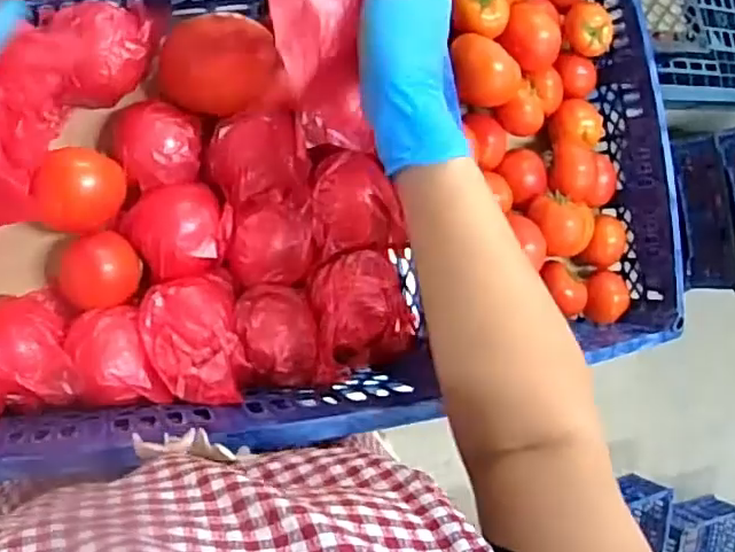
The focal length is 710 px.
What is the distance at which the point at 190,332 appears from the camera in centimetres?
48.1

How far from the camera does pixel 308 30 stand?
0.401m

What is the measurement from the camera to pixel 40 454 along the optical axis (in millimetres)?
373

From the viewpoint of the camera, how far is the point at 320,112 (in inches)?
20.28

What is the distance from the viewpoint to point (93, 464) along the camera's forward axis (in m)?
0.368

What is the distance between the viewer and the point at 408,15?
1.272 ft

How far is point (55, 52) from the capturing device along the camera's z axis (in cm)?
34.7
